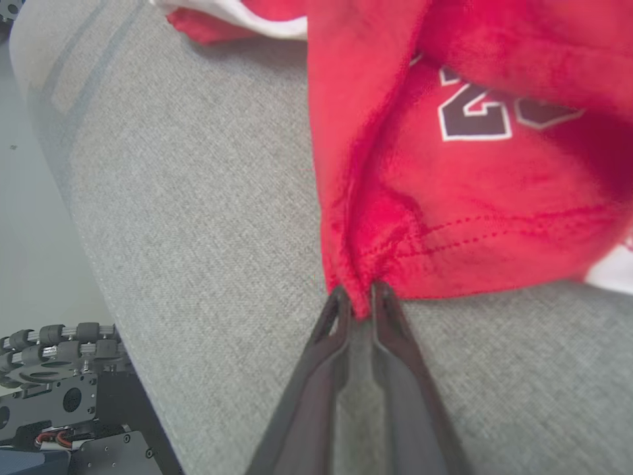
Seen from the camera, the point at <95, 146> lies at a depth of 0.174 m.
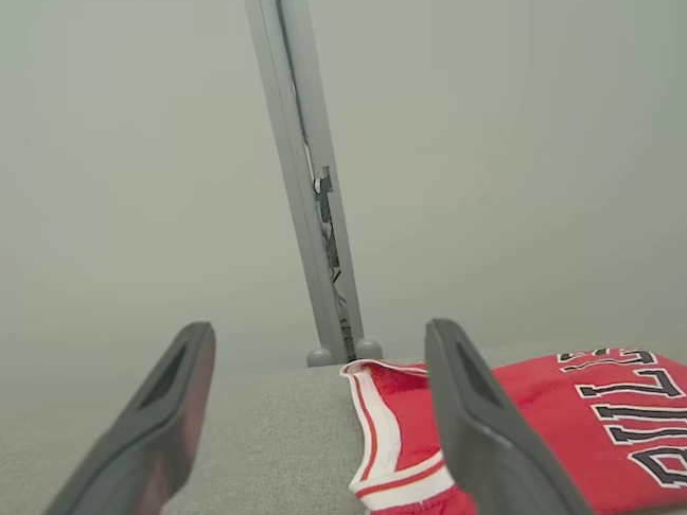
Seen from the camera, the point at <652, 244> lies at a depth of 0.726 m.
